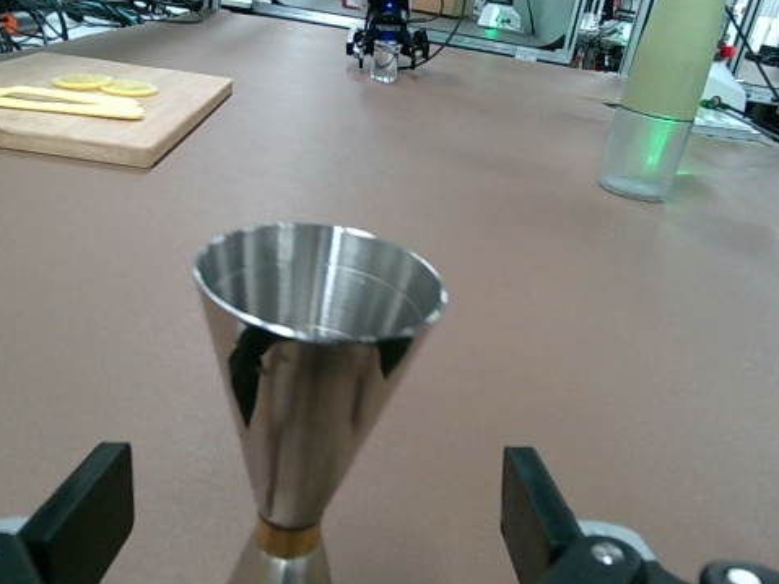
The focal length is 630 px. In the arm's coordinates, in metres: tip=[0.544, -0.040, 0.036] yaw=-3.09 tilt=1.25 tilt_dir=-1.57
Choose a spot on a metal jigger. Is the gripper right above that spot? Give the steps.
Metal jigger: pixel (319, 311)
Where the gripper would land: (320, 458)
Offset right in the picture ≈ -0.004 m
Offset up in the picture ≈ -0.006 m (as if seen from straight overhead; perspective puts the point's pixel above the landing spot)
Picture right, in the arm's axes = (cos(yaw), sin(yaw)) = (cos(-3.09), sin(-3.09)) = (-0.999, -0.052)
Picture up, in the arm's axes = (-sin(yaw), cos(yaw)) = (0.052, -0.999)
Move = offset right × picture right + offset up × picture up = -0.004 × (-0.999, -0.052) + (-0.006) × (0.052, -0.999) = (0.004, 0.006) m
New position = tip + move = (0.544, -0.040) + (0.004, 0.006) = (0.548, -0.034) m
Distance to move = √(0.004² + 0.006²) = 0.007 m
Lined up (within 0.02 m)? 0.007 < 0.02, so yes
